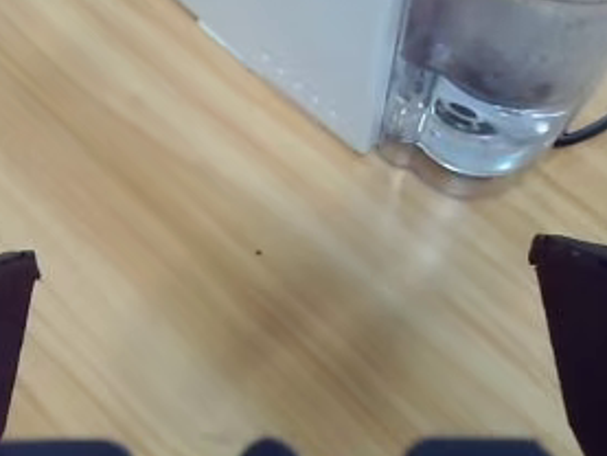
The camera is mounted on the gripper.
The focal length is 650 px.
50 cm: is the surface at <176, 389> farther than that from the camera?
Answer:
No.
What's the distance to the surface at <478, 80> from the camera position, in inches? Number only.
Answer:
9.9
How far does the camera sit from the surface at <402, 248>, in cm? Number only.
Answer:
32.3
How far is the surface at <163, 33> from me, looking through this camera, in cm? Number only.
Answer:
37.3
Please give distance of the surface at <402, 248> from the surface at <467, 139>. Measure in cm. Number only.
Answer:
6.2
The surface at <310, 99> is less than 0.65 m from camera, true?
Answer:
Yes.
